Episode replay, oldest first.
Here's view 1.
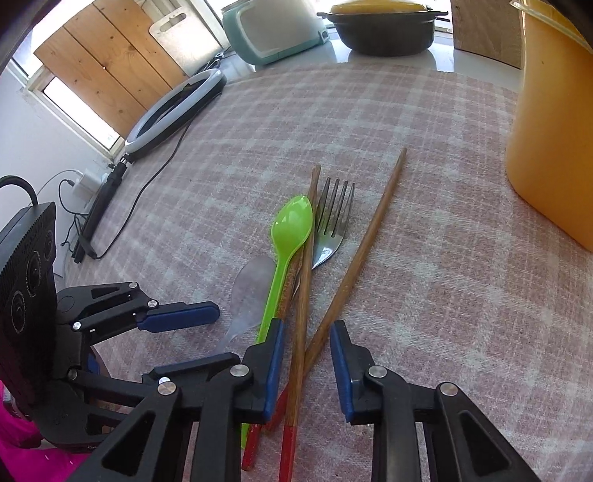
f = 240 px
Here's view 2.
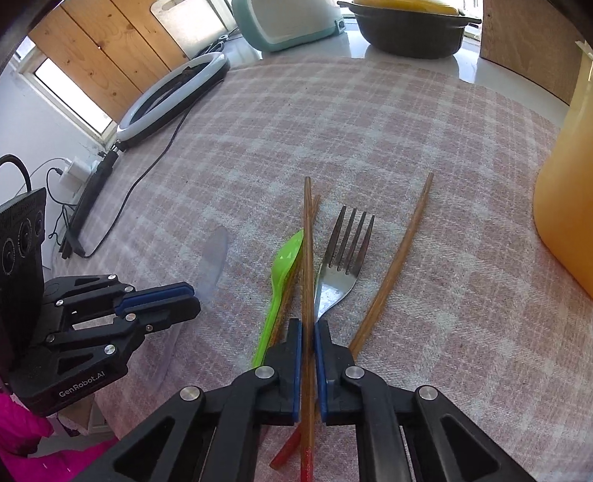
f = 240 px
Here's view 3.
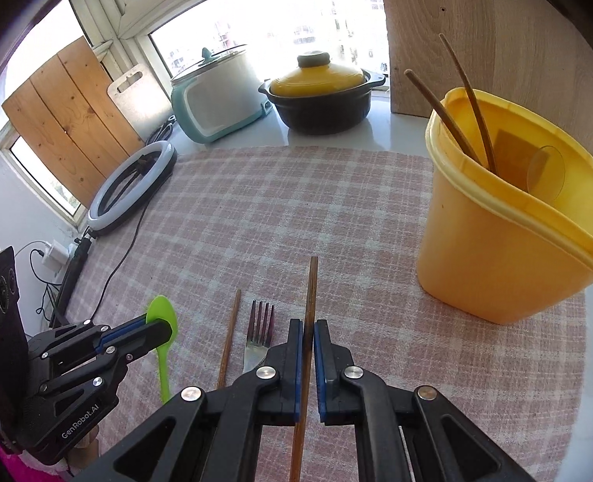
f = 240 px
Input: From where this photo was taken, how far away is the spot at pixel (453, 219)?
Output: 0.101 meters
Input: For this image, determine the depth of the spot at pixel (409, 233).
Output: 0.218 meters
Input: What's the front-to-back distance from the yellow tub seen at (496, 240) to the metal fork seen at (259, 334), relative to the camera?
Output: 0.115 meters
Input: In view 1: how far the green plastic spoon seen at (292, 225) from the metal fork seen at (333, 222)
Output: 0.032 meters
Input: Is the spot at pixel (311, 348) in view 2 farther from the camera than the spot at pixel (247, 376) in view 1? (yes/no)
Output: Yes
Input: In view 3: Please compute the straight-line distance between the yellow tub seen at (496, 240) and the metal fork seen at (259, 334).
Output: 0.189 meters
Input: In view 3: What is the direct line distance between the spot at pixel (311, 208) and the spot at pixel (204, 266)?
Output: 0.137 meters
